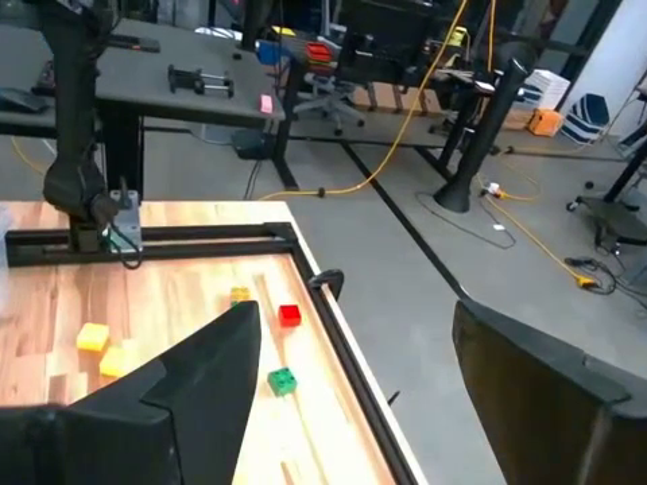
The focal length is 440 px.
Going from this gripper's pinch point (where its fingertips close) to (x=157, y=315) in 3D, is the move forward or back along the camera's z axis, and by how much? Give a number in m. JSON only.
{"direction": "forward", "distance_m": 0.576}

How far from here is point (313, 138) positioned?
3.41m

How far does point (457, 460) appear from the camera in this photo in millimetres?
1570

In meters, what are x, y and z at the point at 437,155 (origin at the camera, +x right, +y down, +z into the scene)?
(0.951, -0.727, 3.664)

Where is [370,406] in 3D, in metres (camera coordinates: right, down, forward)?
(0.067, 0.238, 0.636)

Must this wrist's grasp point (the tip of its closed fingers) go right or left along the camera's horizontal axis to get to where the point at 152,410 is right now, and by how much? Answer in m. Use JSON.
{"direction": "left", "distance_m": 0.032}

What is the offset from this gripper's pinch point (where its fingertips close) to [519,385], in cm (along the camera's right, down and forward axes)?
(2.5, 0.7, -3.2)

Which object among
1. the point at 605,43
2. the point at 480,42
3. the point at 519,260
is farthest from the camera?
the point at 605,43

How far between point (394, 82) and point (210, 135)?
4.313 feet

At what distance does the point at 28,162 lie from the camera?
2.25m

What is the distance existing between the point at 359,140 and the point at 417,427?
2.50 metres

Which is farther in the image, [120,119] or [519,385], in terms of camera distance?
[120,119]

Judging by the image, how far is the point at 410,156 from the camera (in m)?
3.58

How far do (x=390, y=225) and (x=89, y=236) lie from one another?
213.6 cm

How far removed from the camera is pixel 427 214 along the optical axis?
2.91m

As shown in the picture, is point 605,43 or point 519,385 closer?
point 519,385

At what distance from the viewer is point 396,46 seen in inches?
90.07

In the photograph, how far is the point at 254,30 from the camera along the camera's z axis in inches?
53.82

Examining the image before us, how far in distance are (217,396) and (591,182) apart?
15.577 feet

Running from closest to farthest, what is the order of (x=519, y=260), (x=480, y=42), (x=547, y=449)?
1. (x=547, y=449)
2. (x=519, y=260)
3. (x=480, y=42)

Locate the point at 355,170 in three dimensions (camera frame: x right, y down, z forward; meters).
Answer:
(0.228, -0.521, 3.165)

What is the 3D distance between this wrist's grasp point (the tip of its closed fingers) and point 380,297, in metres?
2.10

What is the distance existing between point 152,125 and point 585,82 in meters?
4.74

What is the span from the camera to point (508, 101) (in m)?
2.64

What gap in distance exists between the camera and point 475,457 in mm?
1595

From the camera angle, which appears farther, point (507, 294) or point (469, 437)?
point (507, 294)

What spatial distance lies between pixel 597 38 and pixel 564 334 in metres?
4.06
